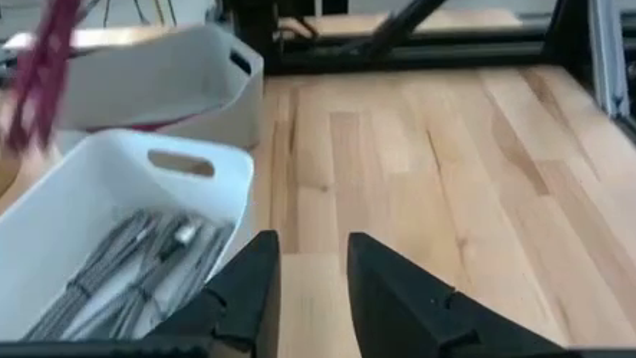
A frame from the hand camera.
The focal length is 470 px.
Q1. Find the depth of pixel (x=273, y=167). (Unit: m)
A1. 0.432 meters

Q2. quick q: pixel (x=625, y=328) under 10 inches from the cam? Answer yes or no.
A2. No

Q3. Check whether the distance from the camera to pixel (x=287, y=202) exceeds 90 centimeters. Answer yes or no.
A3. No

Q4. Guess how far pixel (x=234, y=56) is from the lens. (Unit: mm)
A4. 467 millimeters

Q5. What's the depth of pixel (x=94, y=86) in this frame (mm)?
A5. 457 millimeters

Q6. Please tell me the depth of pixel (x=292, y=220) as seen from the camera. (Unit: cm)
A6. 37.9 centimeters

